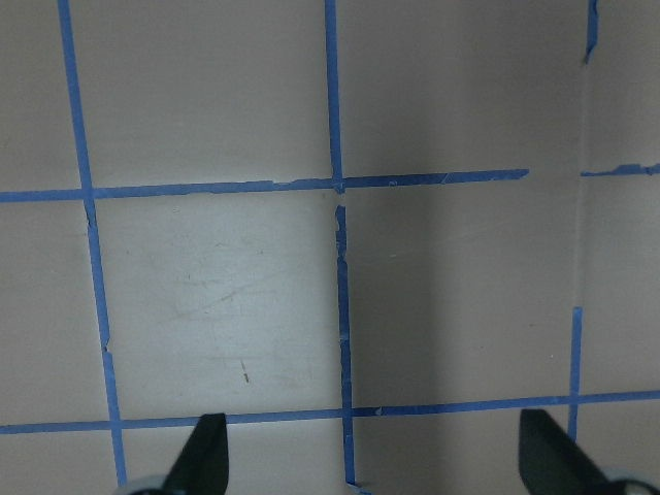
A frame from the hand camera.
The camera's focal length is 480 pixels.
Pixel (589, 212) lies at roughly 0.47 meters from the camera.
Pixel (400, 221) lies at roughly 0.47 meters from the camera.
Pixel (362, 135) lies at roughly 0.45 meters from the camera.
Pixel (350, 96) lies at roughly 0.45 meters from the camera.
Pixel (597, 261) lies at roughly 0.48 meters from the camera.
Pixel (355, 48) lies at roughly 0.44 meters from the camera.
